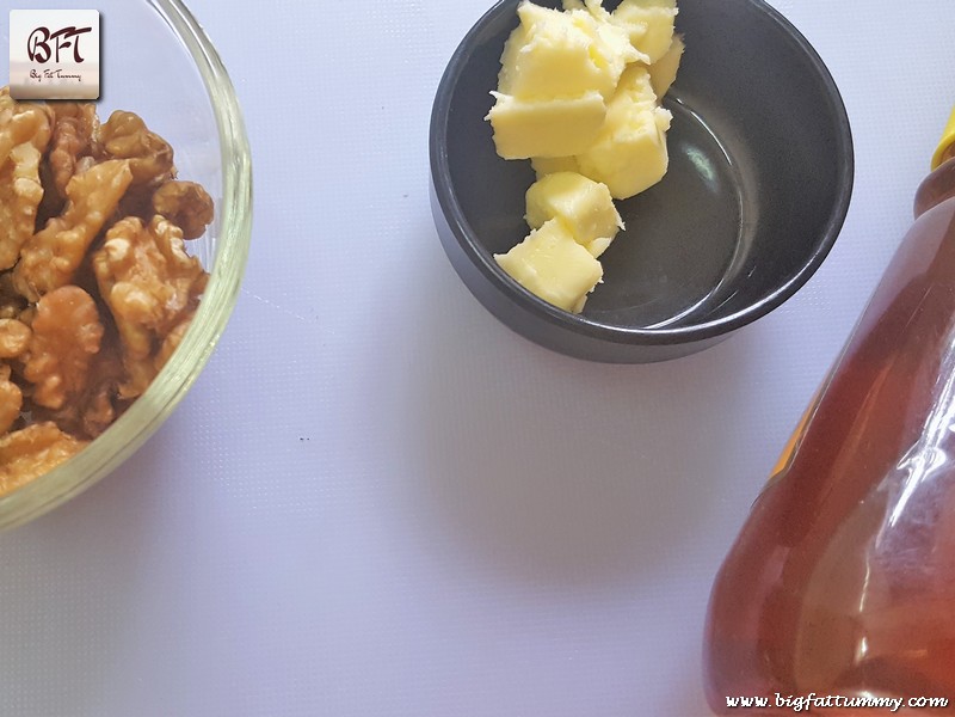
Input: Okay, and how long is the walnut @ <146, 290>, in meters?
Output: 0.031 m
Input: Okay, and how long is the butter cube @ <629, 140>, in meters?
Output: 0.026 m
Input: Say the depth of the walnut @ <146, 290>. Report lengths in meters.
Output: 0.228 m
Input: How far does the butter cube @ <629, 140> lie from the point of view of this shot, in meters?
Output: 0.260 m
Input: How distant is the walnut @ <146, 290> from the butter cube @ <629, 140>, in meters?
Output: 0.097 m
